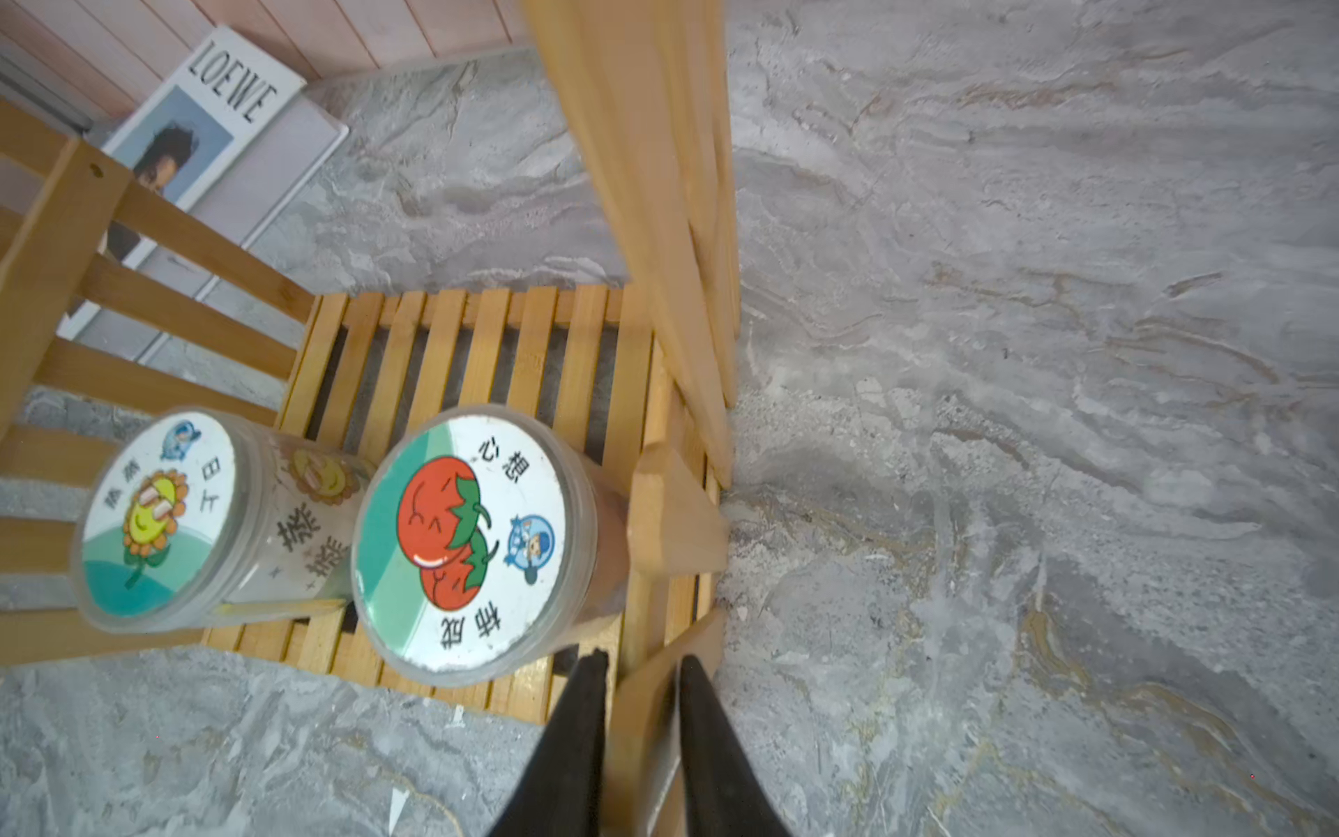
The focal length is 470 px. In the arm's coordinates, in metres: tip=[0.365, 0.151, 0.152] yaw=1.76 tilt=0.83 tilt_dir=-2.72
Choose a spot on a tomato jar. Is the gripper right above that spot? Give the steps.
Tomato jar: pixel (490, 538)
Spot straight below the gripper: (645, 679)
Offset right in the picture ≈ -0.059 m
Offset up in the picture ≈ 0.030 m
Picture right, in the arm's axes = (cos(yaw), sin(yaw)) = (cos(1.76), sin(1.76)) = (-0.188, 0.982)
Picture up, in the arm's axes = (-sin(yaw), cos(yaw)) = (-0.982, -0.188)
Move = offset right × picture right + offset up × picture up = -0.059 × (-0.188, 0.982) + 0.030 × (-0.982, -0.188) = (-0.018, -0.064) m
Goal = tip + move = (0.365, 0.151) + (-0.018, -0.064) = (0.347, 0.087) m
Distance to move = √((-0.018)² + (-0.064)²) = 0.066 m
Lined up (within 0.02 m)? 0.066 ≥ 0.02, so no
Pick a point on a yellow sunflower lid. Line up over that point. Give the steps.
Yellow sunflower lid: pixel (160, 501)
Spot straight below the gripper: (645, 679)
Offset right in the picture ≈ -0.203 m
Offset up in the picture ≈ 0.044 m
Picture right, in the arm's axes = (cos(yaw), sin(yaw)) = (cos(1.76), sin(1.76)) = (-0.188, 0.982)
Picture up, in the arm's axes = (-sin(yaw), cos(yaw)) = (-0.982, -0.188)
Move = offset right × picture right + offset up × picture up = -0.203 × (-0.188, 0.982) + 0.044 × (-0.982, -0.188) = (-0.005, -0.208) m
Goal = tip + move = (0.365, 0.151) + (-0.005, -0.208) = (0.360, -0.057) m
Distance to move = √((-0.005)² + (-0.208)²) = 0.208 m
Already lined up (within 0.02 m)? 0.208 ≥ 0.02, so no
